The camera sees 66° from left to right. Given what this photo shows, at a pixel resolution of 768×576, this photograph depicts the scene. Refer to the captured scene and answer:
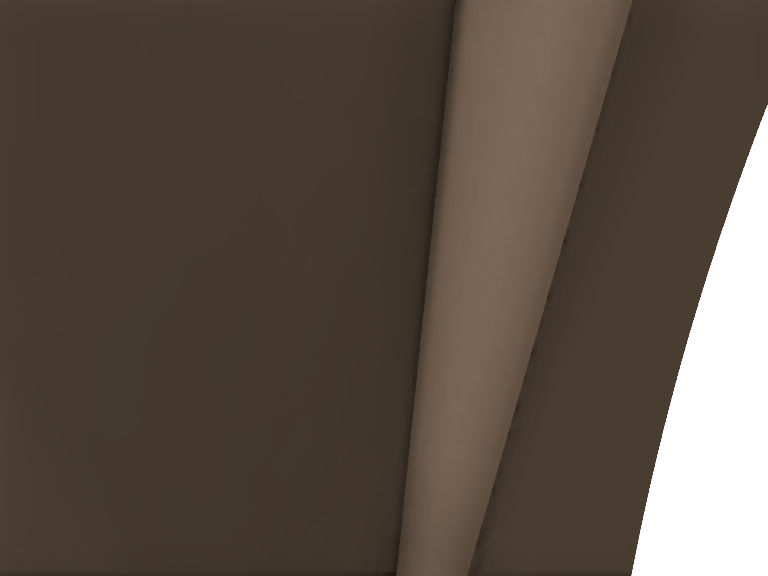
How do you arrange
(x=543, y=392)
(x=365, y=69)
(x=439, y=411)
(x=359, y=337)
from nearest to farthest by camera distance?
(x=543, y=392)
(x=365, y=69)
(x=359, y=337)
(x=439, y=411)

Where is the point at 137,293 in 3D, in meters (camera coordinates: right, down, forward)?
(-0.049, 0.001, 0.119)

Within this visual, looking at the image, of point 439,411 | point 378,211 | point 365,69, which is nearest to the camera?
point 365,69

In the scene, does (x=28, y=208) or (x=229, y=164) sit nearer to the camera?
(x=28, y=208)

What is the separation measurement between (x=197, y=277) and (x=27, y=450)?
0.165ft

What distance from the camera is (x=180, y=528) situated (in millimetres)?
162

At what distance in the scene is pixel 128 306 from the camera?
4.60 inches

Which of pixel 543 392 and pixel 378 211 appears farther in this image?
pixel 378 211

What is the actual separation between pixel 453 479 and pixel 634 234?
1.778 ft

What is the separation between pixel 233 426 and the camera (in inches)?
6.96

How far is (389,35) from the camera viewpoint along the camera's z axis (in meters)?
0.21

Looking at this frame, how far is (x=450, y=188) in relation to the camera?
0.35m

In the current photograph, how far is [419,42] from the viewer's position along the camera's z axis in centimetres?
25.1

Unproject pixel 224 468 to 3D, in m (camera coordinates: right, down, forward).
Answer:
(-0.048, 0.054, 0.178)

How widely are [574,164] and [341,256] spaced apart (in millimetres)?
158

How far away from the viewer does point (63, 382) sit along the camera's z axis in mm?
106

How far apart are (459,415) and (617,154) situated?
1.409 feet

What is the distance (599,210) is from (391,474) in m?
0.43

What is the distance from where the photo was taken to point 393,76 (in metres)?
0.23

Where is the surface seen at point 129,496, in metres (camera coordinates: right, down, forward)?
(-0.058, 0.047, 0.135)

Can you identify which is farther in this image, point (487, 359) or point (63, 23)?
point (487, 359)

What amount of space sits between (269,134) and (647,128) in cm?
12.0

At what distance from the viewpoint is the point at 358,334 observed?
280mm
